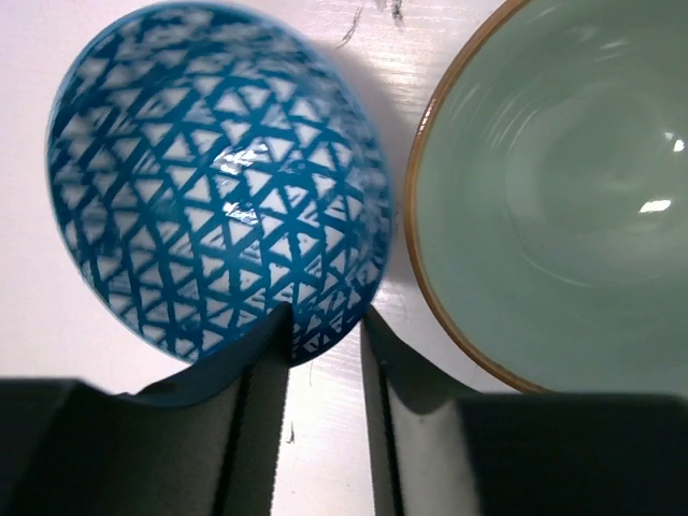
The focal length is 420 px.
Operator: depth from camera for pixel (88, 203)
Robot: approx. 15 centimetres
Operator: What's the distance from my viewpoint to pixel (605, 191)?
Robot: approx. 15 centimetres
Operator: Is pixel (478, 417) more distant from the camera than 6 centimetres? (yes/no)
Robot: no
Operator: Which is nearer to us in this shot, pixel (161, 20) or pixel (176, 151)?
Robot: pixel (161, 20)
